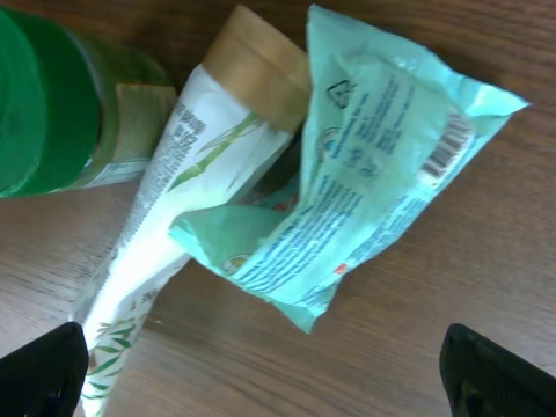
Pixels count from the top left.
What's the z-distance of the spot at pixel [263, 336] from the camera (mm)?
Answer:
About 202 millimeters.
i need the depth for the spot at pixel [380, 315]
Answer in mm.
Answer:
About 181 millimeters.
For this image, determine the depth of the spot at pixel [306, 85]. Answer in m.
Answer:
About 0.134 meters.
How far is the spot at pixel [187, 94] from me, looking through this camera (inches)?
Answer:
About 5.5 inches.
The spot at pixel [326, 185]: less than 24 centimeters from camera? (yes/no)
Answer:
Yes.
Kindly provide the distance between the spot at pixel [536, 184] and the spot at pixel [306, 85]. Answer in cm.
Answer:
About 10.1 centimeters.
